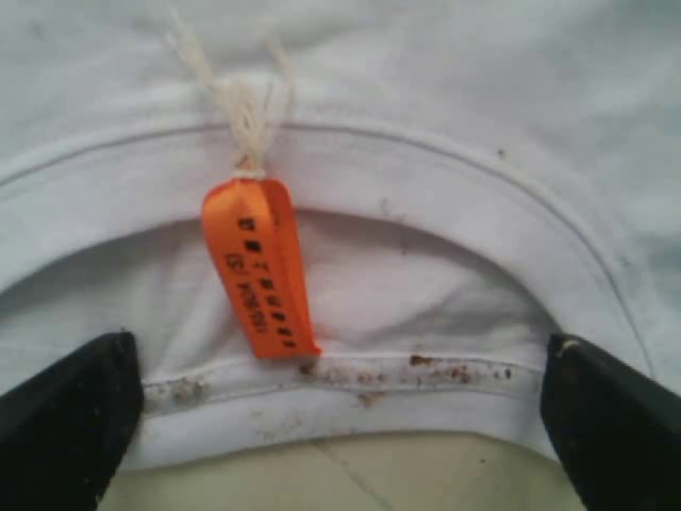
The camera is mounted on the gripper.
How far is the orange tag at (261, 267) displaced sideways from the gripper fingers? left by 1.7 cm
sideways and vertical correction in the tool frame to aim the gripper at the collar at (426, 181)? right by 1.8 cm, up by 4.1 cm
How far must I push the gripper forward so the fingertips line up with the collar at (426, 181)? roughly 1.3 cm
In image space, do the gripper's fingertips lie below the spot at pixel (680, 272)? yes
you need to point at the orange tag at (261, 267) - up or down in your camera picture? up
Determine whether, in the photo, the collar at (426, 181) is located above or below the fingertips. above
